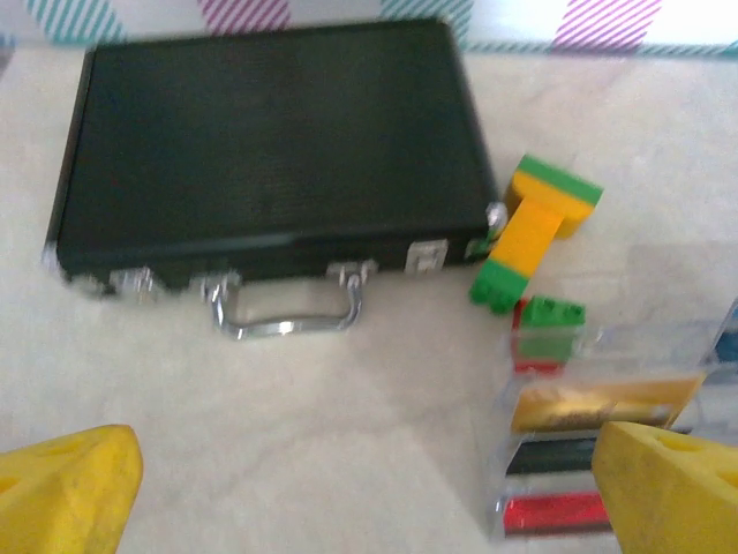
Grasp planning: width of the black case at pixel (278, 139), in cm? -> Approximately 28.9 cm.
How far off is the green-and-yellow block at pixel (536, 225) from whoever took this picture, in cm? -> About 32.0 cm from the camera.
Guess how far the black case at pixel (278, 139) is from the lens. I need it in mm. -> The camera is 311 mm from the black case at pixel (278, 139).
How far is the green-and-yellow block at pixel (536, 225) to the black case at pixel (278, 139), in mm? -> Straight line: 191 mm.
